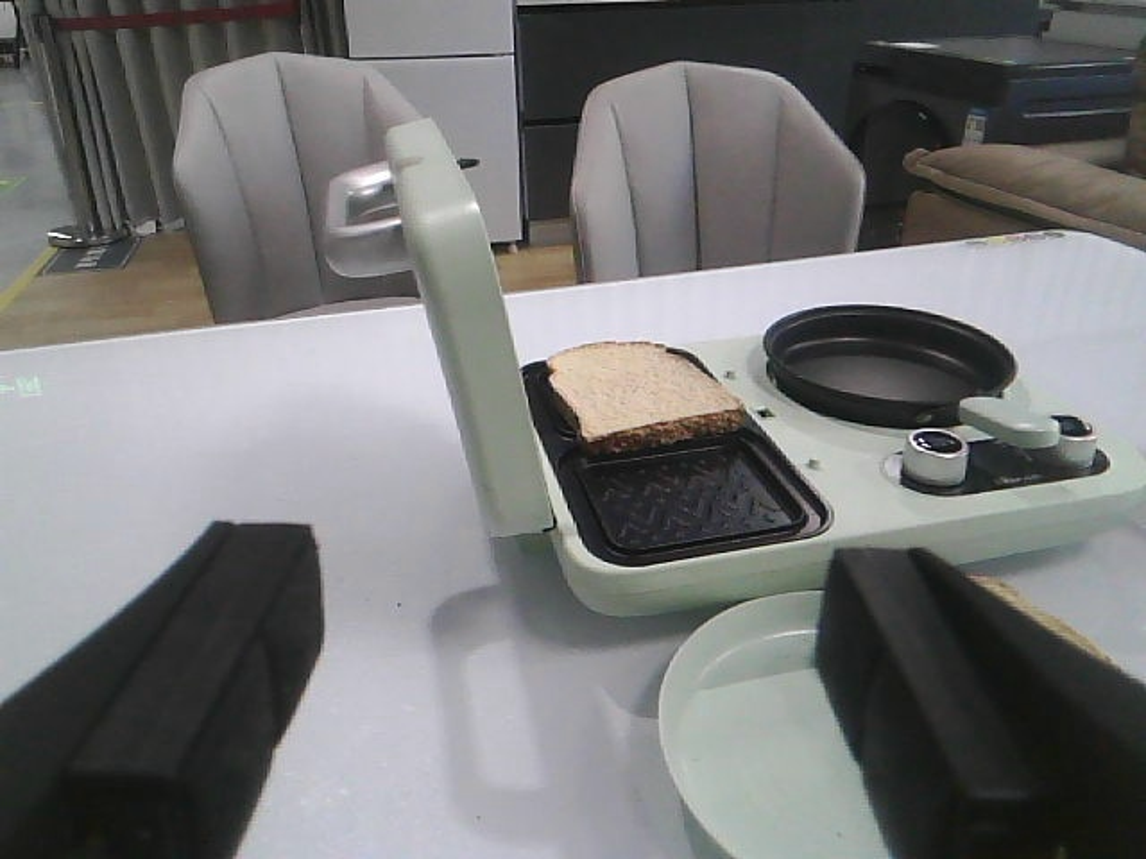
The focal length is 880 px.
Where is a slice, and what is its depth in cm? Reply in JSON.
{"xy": [631, 394], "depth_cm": 56.7}
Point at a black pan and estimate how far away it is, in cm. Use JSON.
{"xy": [872, 365], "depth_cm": 64.1}
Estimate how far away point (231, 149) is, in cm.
156.8
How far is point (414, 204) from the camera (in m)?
0.349
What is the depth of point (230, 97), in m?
1.567
